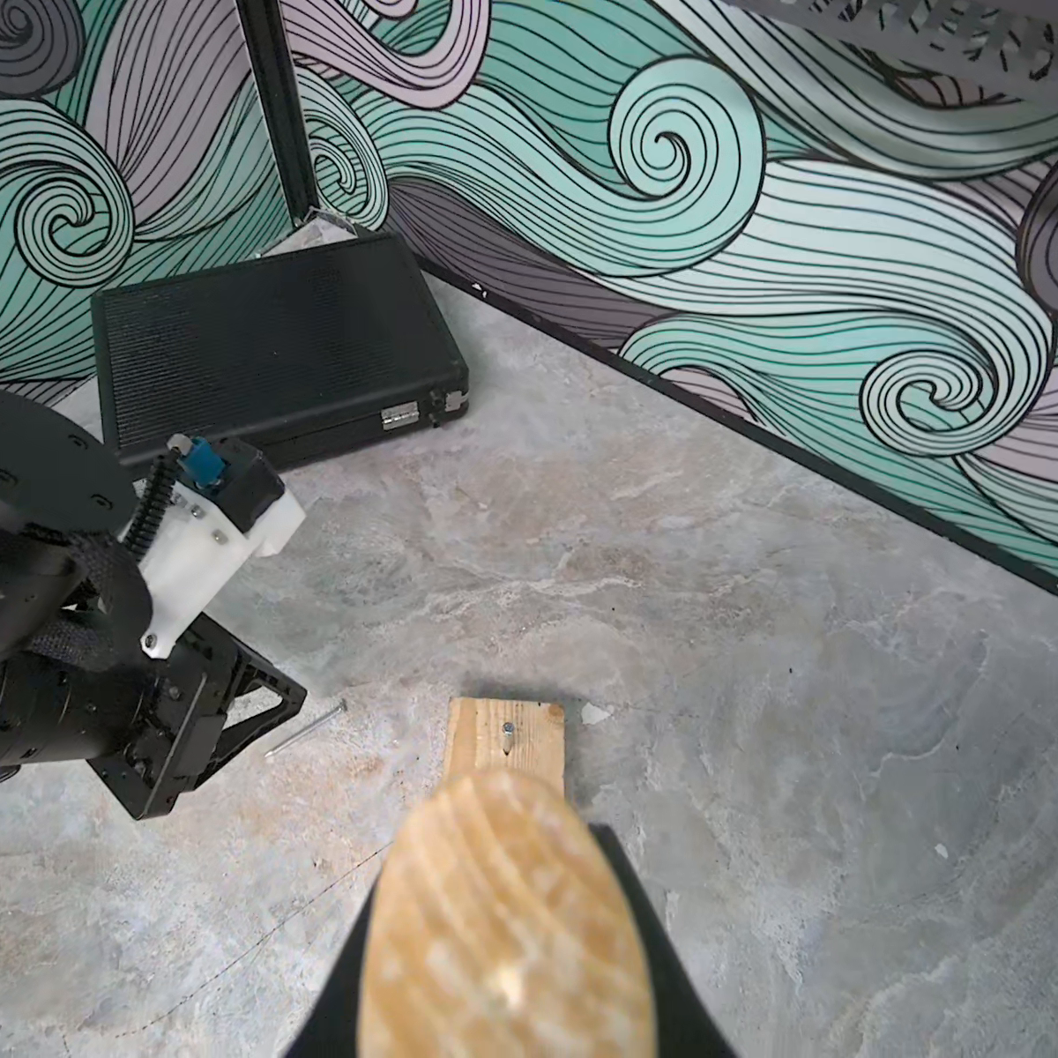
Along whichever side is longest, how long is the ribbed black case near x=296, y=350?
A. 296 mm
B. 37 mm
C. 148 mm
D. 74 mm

A. 296 mm

